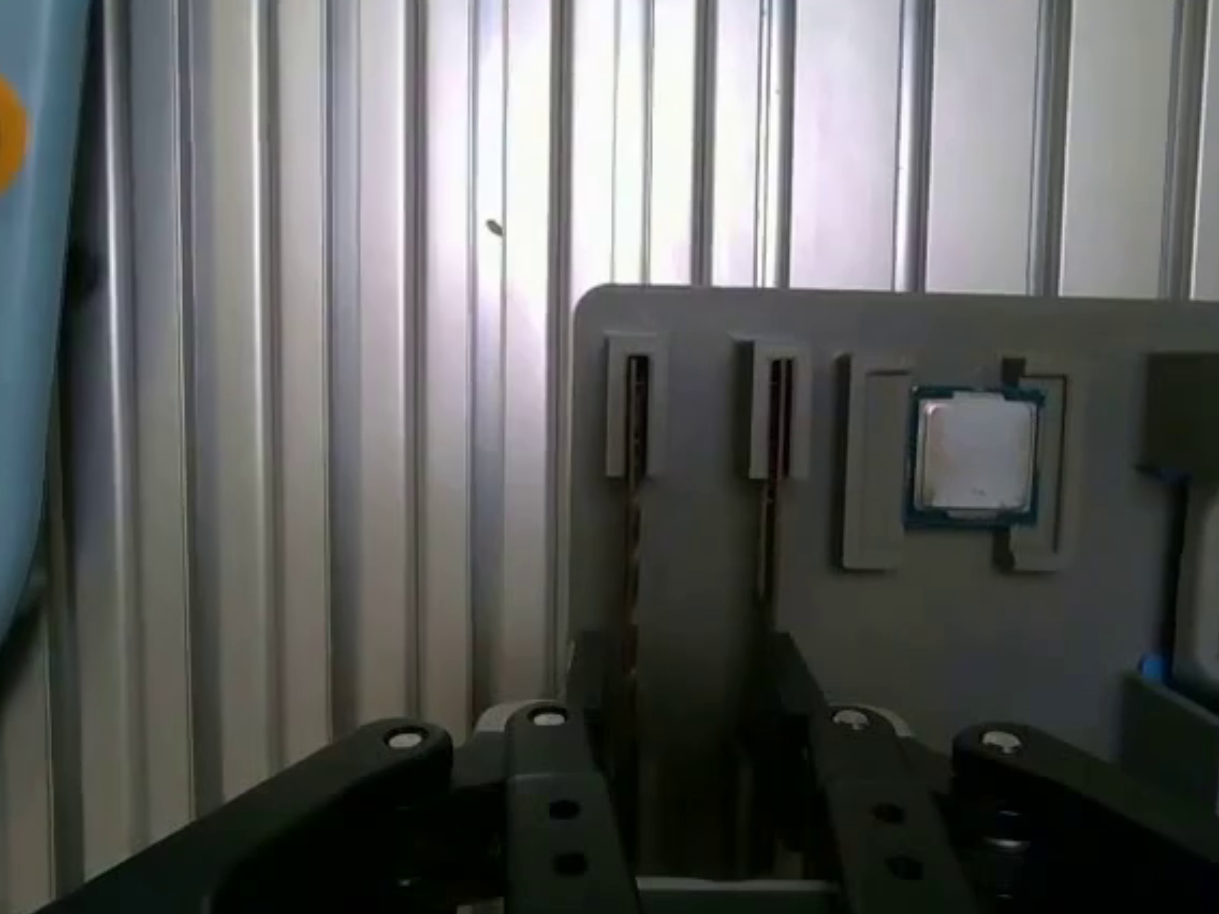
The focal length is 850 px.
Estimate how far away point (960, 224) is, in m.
0.239
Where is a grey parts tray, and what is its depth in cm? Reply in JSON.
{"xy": [953, 629], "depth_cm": 24.0}
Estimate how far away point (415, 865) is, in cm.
10.3
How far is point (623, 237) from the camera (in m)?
0.236
